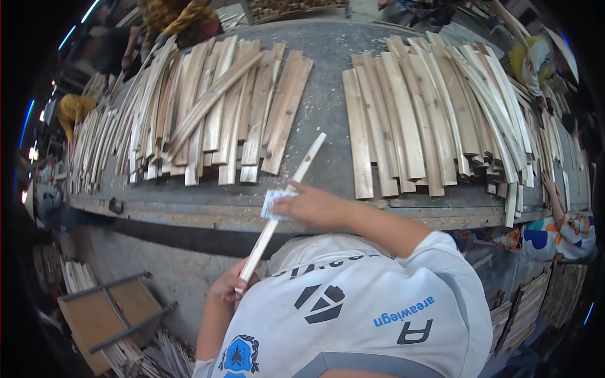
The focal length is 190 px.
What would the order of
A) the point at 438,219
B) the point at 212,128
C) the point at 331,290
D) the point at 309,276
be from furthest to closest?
the point at 438,219, the point at 212,128, the point at 309,276, the point at 331,290

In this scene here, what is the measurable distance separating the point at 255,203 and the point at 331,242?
0.269m

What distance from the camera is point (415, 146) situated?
47.2 centimetres

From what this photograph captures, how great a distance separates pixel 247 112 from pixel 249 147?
116 millimetres

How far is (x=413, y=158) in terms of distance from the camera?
18.57 inches

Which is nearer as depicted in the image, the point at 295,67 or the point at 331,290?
the point at 331,290

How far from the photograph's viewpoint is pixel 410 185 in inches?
19.28

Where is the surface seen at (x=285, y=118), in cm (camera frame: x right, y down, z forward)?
(-8.5, -24.7, 54.9)

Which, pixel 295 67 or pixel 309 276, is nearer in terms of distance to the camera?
pixel 309 276

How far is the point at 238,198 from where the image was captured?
1.854 ft

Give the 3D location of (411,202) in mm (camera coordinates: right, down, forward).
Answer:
(302, 9, 540)

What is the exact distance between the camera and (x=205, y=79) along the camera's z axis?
1.475ft

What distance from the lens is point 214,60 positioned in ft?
1.472

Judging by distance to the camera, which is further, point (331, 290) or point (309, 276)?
point (309, 276)

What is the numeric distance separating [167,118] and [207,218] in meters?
0.341

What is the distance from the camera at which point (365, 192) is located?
522 millimetres

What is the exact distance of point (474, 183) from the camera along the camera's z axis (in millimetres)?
517

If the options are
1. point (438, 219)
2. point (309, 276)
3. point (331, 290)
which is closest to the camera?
point (331, 290)

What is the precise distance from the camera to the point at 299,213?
0.366 metres

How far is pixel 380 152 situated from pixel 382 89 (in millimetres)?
210

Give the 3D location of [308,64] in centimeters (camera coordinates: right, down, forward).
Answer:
(-1.9, -48.6, 57.3)

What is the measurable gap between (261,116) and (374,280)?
1.734ft

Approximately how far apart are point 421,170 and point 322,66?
0.513 meters
